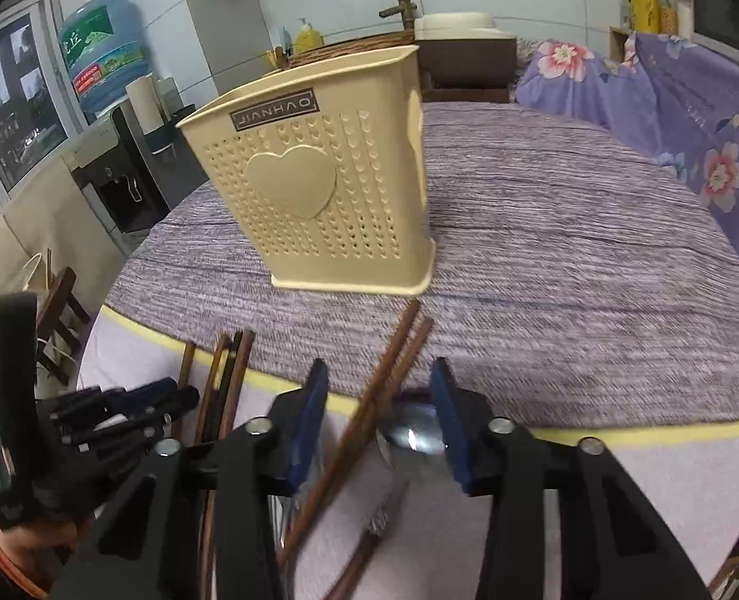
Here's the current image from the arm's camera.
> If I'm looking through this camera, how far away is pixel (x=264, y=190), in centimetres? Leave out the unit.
17.4
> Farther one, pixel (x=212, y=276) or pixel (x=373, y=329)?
pixel (x=212, y=276)
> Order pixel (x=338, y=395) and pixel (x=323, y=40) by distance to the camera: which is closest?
pixel (x=338, y=395)
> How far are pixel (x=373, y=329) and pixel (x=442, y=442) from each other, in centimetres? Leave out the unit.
9.4
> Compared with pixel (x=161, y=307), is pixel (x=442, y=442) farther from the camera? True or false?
False
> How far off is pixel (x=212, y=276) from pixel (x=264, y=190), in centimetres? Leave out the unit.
15.7
